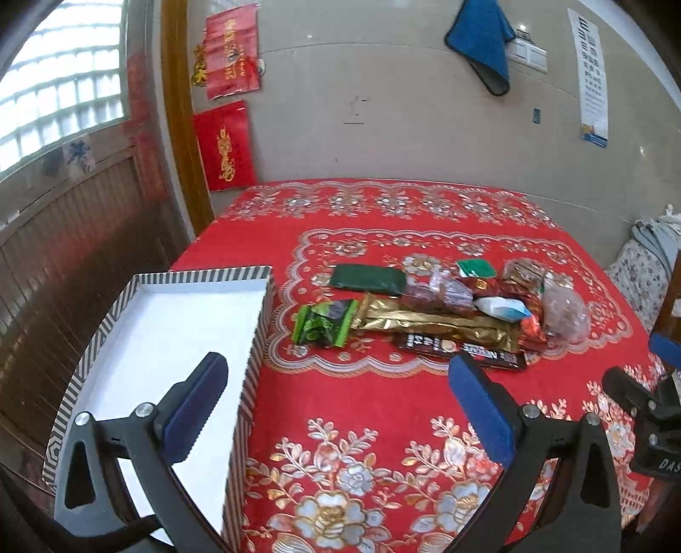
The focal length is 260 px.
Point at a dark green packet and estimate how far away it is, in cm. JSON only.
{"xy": [368, 278], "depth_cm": 32.6}
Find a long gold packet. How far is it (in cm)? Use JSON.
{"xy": [433, 326], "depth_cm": 24.4}
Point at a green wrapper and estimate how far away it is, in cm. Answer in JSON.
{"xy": [325, 326], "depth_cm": 24.2}
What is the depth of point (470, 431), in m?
0.176
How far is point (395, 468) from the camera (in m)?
0.159
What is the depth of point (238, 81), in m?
0.515
